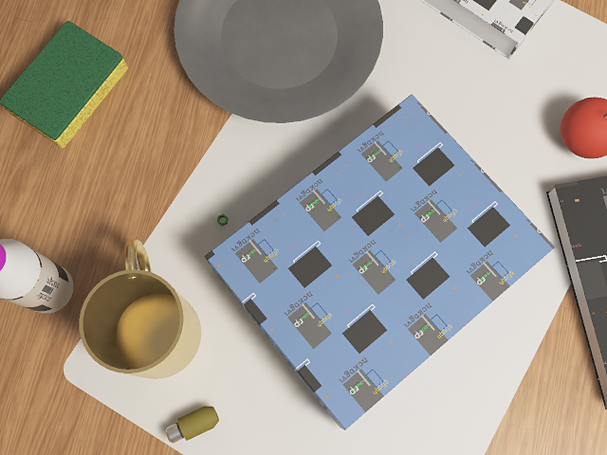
### Say the depth of the box near (377, 259).
A) 9 centimeters B) 17 centimeters C) 32 centimeters D) 61 centimeters
D)

### Say the depth of the plug near (193, 424).
A) 36 centimeters B) 62 centimeters C) 183 centimeters D) 106 centimeters
B)

### Say the depth of the mug near (138, 321).
A) 37 centimeters B) 66 centimeters C) 116 centimeters
B)

### Say the depth of the sponge near (64, 83).
A) 216 centimeters B) 69 centimeters C) 383 centimeters D) 122 centimeters
B)

### Say the depth of the spot at (344, 99).
A) 129 centimeters B) 70 centimeters C) 240 centimeters
B)

### Say the depth of the spot at (425, 306).
A) 60 centimeters B) 91 centimeters C) 39 centimeters
A)

### In terms of depth, which comes first from the camera: the spot at (424, 268) or the spot at (197, 166)?
A) the spot at (197, 166) B) the spot at (424, 268)
B)

### How much is the distance from the box near (377, 259) to the mug near (138, 321)?
A) 5 centimeters B) 9 centimeters C) 14 centimeters D) 23 centimeters
D)

